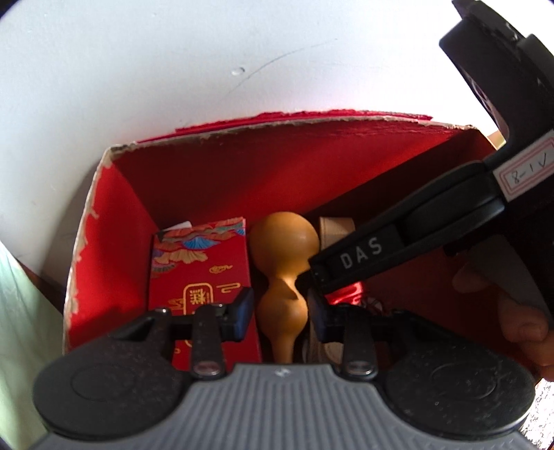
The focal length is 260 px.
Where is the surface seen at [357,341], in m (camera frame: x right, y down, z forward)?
(0.023, 0.035, 0.074)

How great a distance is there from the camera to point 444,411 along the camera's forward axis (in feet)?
0.127

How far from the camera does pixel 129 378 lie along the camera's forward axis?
49 millimetres

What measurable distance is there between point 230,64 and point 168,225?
0.519 feet

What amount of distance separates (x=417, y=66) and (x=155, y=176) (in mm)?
242

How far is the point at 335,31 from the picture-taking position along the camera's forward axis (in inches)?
5.50

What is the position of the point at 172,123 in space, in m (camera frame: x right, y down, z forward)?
(-0.086, -0.080, 0.171)

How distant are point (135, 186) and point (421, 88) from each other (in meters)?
0.272

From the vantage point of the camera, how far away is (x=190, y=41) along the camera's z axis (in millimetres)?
124

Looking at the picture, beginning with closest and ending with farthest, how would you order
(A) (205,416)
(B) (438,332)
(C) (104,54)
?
(A) (205,416)
(B) (438,332)
(C) (104,54)

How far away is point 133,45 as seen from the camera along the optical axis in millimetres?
111

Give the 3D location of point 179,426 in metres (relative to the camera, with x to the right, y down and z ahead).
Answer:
(-0.022, 0.040, 0.038)

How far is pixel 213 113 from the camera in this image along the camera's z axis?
176 millimetres

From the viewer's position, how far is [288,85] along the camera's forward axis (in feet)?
0.566

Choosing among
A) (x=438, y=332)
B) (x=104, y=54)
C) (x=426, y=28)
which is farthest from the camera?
(x=426, y=28)

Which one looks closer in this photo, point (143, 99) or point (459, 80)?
point (143, 99)

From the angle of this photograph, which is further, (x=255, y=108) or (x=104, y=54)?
(x=255, y=108)

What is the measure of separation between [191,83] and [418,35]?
0.182m

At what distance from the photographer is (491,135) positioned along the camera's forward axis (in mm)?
258

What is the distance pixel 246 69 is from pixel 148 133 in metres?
0.089

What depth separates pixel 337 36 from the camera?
0.144 meters

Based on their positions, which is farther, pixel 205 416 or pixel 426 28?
pixel 426 28

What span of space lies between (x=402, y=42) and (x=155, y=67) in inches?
7.31
